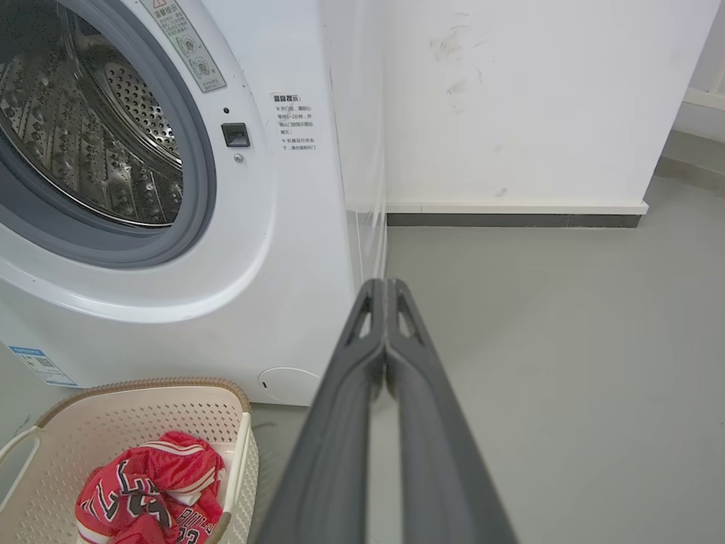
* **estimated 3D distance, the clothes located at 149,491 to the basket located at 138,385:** 0.14 metres.
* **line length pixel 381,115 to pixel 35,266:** 0.59 metres.
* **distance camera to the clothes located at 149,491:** 0.47 metres.
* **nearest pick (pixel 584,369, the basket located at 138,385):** The basket located at 138,385.
